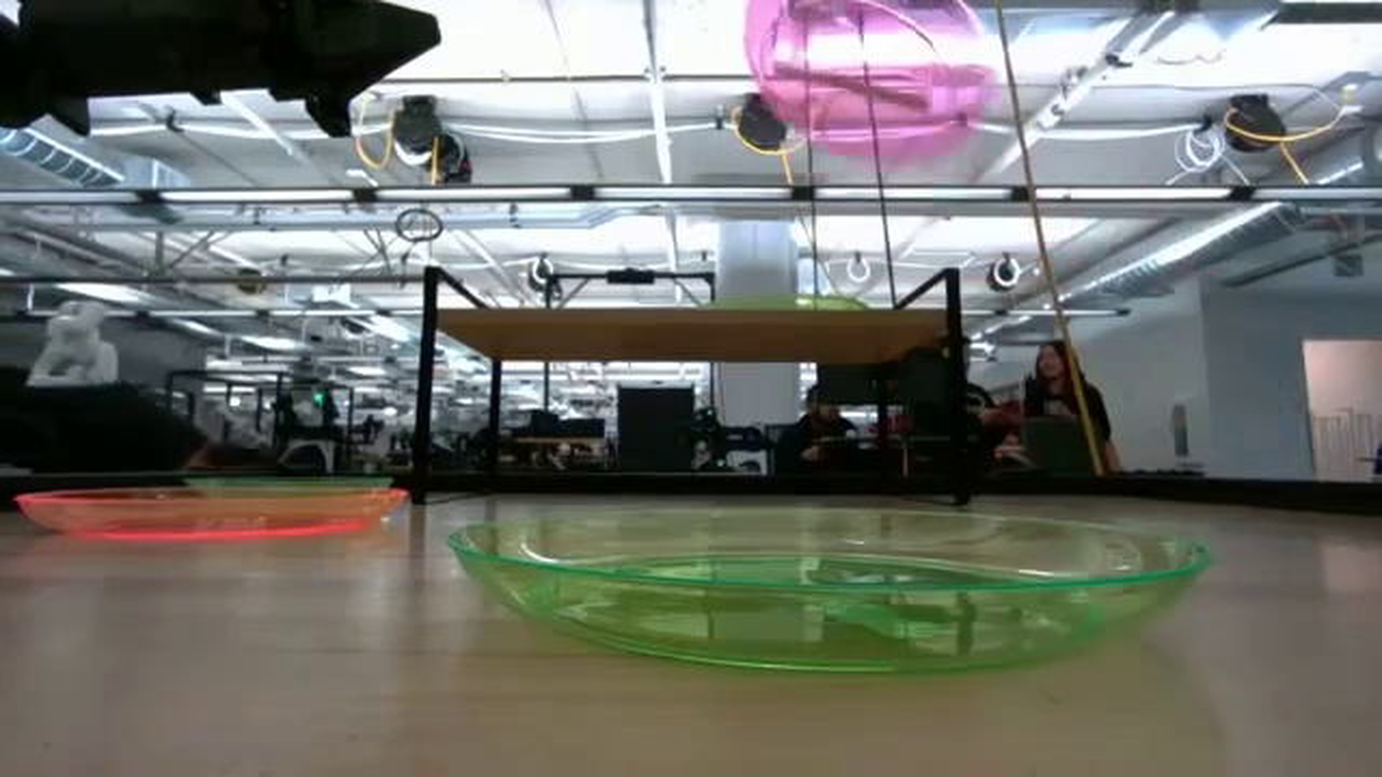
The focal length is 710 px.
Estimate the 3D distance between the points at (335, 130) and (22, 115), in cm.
16.6
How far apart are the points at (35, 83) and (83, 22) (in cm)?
4.2
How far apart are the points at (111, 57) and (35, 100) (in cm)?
4.4
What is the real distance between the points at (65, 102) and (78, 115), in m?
0.010
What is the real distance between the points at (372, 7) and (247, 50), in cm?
7.3
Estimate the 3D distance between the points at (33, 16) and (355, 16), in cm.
15.8
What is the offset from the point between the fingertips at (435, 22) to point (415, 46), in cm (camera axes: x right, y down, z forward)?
-1.4, 1.3, 0.4
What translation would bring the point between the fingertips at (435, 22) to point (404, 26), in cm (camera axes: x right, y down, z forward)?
-1.2, 1.1, -1.6
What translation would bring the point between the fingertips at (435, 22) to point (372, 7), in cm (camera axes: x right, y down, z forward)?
-2.8, 0.3, -2.3
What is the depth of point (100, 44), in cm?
38.0
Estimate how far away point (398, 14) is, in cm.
41.6
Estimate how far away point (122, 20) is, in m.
0.379
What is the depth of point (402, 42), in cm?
43.6
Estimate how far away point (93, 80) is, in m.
0.393
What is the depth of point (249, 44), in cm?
39.3
